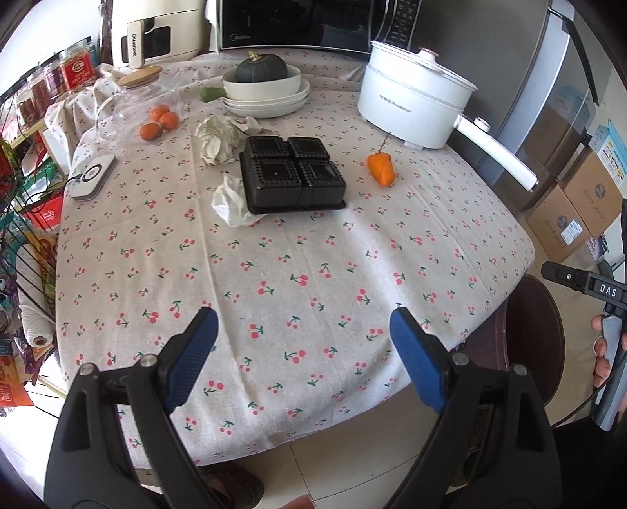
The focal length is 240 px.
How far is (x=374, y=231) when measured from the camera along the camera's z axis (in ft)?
0.86

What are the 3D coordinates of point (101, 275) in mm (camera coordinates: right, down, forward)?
(-228, 32, 201)

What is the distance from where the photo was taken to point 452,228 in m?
0.29

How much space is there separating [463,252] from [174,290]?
0.34 metres

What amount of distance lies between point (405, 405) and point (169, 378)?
561 millimetres

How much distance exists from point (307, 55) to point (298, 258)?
1.602 ft

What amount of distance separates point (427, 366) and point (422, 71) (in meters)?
0.42

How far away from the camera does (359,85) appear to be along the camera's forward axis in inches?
20.72

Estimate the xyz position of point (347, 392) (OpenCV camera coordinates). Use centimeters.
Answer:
(4.0, 13.0, 18.4)

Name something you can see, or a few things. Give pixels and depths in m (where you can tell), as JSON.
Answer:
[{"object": "microwave", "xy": [297, 23]}, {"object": "glass jar", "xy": [137, 102]}, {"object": "black plastic tray", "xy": [292, 174], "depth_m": 0.243}, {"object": "cherry-print tablecloth", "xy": [297, 274], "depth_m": 0.239}, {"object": "squash", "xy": [262, 69], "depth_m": 0.336}, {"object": "orange pepper", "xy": [381, 168], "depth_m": 0.305}]

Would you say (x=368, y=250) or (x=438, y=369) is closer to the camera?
(x=438, y=369)

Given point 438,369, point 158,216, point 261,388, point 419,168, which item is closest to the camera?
point 438,369

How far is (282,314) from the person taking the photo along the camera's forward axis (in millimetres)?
214

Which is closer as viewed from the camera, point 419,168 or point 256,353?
point 256,353

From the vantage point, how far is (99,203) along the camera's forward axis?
25.1 cm

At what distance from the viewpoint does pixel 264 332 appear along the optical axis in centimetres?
20.2

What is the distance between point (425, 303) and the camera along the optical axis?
217mm

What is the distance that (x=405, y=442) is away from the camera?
1.231ft
